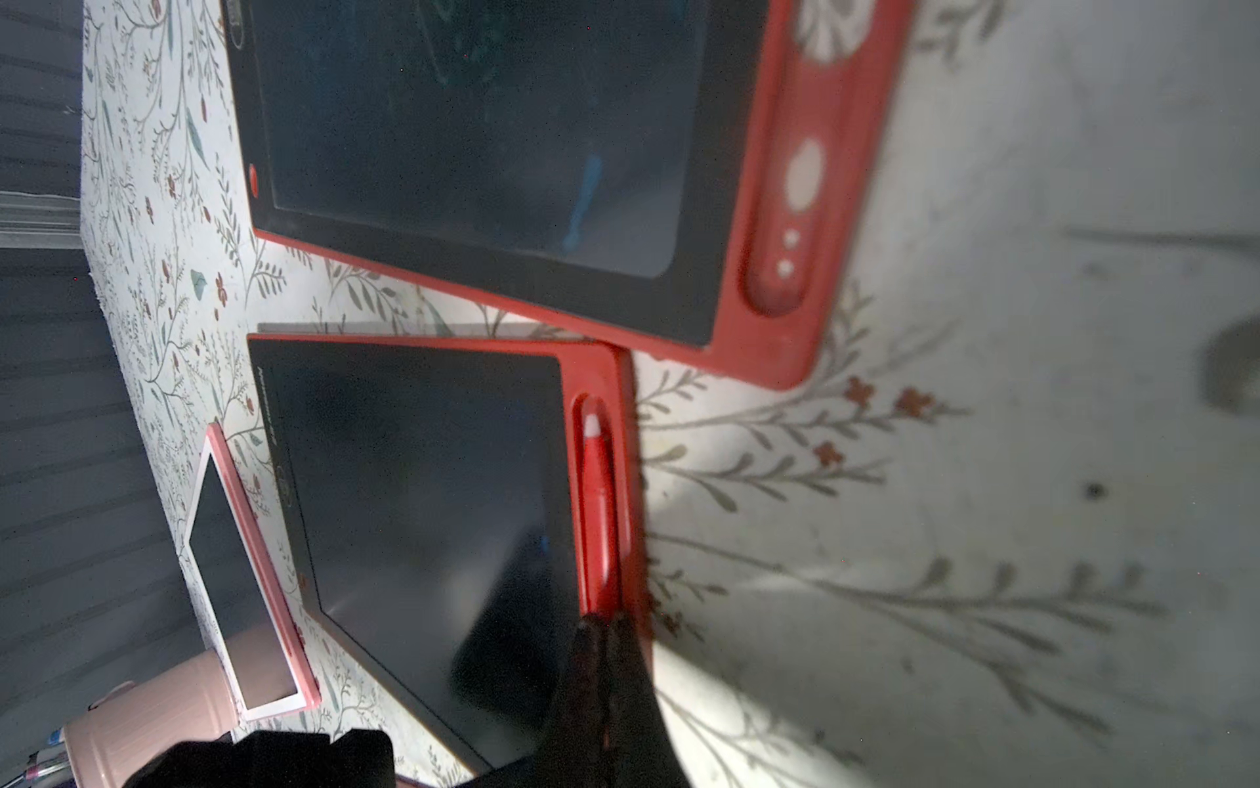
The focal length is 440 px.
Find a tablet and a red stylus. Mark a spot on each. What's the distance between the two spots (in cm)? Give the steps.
Tablet: at (597, 165), depth ≈ 7.8 cm
Red stylus: at (601, 565), depth ≈ 9.3 cm
Offset in the image plane ≈ 7.1 cm
Depth offset = 9.3 - 7.8 = 1.5 cm
Straight-line distance = √(offset in the image plane² + depth offset²) = √(7.1² + 1.5²) = 7.3 cm
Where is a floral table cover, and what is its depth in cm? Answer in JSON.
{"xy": [955, 540], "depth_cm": 6.0}
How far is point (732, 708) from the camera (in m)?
0.087
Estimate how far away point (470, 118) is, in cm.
9.4
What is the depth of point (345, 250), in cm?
13.8
